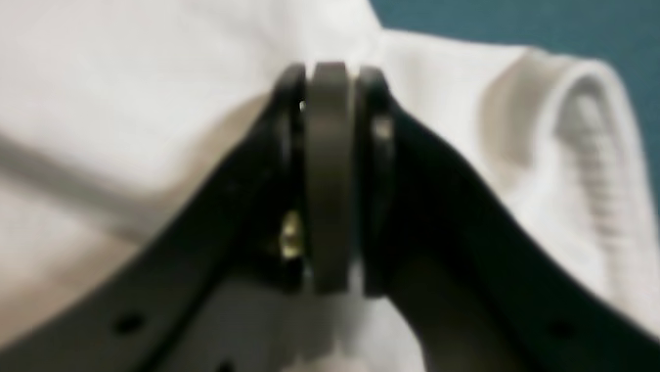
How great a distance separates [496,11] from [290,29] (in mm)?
50

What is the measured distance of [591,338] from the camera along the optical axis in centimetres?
5.7

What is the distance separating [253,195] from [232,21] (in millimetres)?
62

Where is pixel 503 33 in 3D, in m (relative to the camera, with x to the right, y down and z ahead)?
(0.042, -0.037, 0.125)

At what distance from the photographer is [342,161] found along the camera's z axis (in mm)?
92

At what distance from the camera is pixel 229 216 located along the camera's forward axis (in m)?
0.078

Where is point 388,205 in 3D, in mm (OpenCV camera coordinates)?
(10, 3, 95)

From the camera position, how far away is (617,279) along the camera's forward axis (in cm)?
11.9

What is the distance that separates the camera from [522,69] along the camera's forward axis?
118 mm

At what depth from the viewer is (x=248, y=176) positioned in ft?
0.280

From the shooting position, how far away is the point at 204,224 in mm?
77

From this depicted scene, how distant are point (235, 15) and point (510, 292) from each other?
93 mm

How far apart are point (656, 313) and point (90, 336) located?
0.115 m

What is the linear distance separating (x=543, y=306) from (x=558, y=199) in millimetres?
57

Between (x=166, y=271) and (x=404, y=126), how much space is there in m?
0.047

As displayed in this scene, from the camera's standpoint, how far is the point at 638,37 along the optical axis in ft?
0.390

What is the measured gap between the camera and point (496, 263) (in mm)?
68

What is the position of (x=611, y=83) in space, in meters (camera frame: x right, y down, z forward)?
(0.063, -0.023, 0.115)
